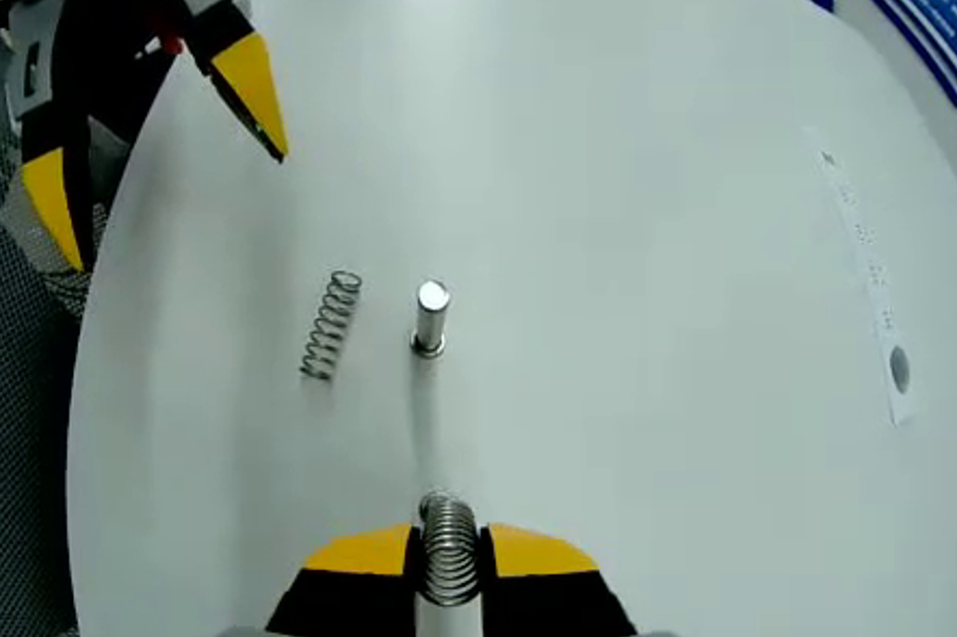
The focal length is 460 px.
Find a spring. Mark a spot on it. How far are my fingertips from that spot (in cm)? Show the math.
Where the fingertips would meet: pixel (466, 519), depth ≈ 12.5 cm
Spring: pixel (345, 284), depth ≈ 21.9 cm
Forward = object depth − fingertip depth = 21.9 − 12.5 = 9.4 cm
Right of the fingertips ≈ -5.6 cm
Down from the fingertips ≈ -7.5 cm
Straight-line distance = √(forward² + right² + down²) = √(9.4² + (-5.6)² + (-7.5)²) = 13.3 cm
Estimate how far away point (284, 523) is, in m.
0.181
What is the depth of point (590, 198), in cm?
25.7
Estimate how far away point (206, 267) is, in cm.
22.0
